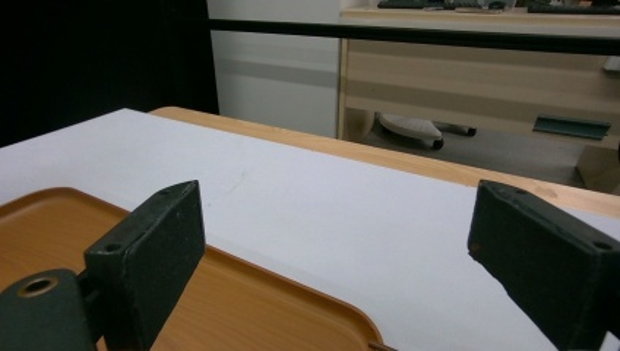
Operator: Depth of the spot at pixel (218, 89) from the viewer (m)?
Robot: 1.779 m
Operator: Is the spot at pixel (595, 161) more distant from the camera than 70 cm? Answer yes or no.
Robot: yes
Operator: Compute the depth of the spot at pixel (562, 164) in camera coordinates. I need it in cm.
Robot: 166.1 cm
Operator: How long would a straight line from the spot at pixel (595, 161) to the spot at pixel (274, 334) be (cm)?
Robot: 180.5 cm
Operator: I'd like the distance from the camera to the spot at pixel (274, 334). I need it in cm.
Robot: 20.7 cm
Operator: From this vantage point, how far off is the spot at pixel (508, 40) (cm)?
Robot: 85.9 cm
